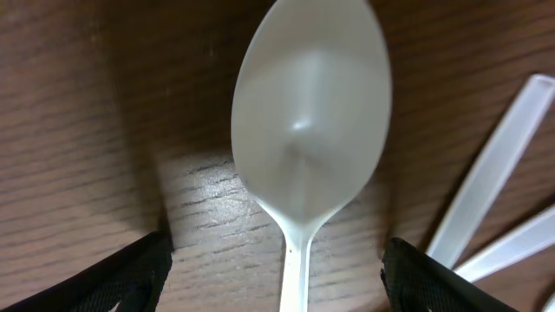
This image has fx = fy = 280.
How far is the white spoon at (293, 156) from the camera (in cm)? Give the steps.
Physical size ≈ 4.0 cm
Edges: (233, 156), (380, 156)
Size in the image = 380 - 233 = 147 px
Distance from the camera = focal length * physical size / size in the image = 280 * 4.0 / 147 = 7.6 cm
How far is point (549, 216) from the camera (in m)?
0.09
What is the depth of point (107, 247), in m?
0.10
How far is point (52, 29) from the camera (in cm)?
6.8
